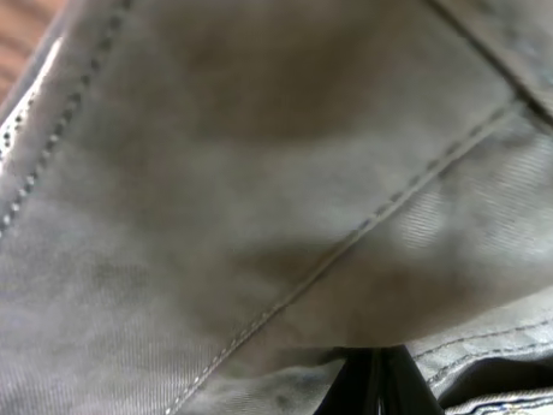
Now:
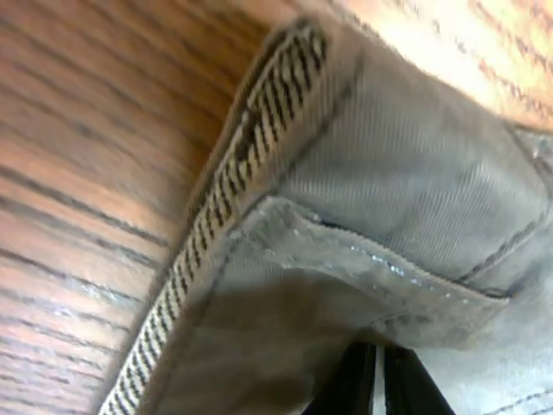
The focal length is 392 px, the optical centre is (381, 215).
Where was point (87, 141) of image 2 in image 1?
out of view
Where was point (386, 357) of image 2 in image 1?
on the gripper
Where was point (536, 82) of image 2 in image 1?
out of view
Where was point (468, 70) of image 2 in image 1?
out of view
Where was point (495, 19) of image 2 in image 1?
out of view
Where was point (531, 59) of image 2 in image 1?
out of view
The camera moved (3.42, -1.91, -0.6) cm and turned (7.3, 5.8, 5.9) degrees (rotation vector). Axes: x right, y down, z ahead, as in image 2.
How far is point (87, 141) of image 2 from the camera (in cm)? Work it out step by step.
Match in image 1: out of view, so can't triangulate
Depth by eye ≈ 6.8 cm
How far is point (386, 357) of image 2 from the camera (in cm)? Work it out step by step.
Match in image 1: it moves with the camera, so can't triangulate
Depth by eye ≈ 8.7 cm
